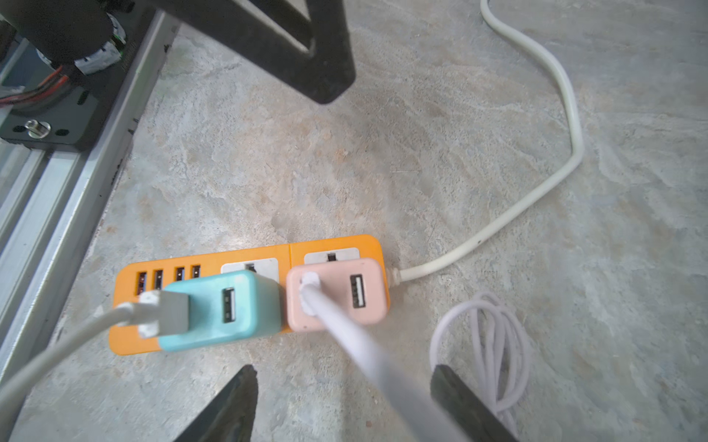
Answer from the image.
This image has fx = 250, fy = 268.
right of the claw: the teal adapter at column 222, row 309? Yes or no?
No.

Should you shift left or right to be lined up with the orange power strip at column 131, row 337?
Left.

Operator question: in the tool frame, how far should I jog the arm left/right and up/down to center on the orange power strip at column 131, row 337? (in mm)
Left: 120 millimetres, down: 22 millimetres.

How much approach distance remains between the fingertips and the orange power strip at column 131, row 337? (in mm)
37 millimetres.

